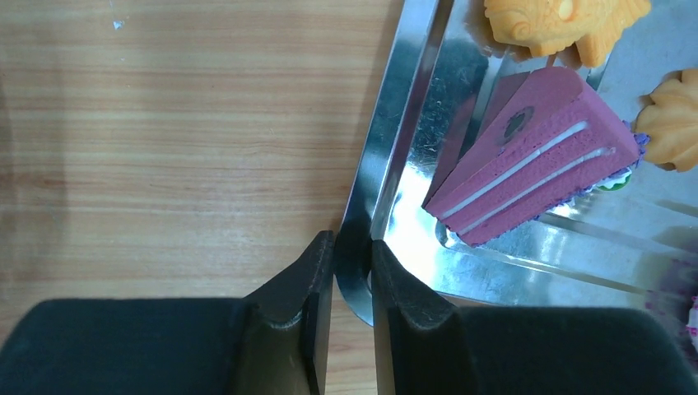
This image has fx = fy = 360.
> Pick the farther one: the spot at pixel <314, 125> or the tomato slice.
can't see any tomato slice
> Tell me the distance from the viewpoint to the cake slice. Answer in cm.
12.1
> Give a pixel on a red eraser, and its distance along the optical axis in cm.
red eraser not visible
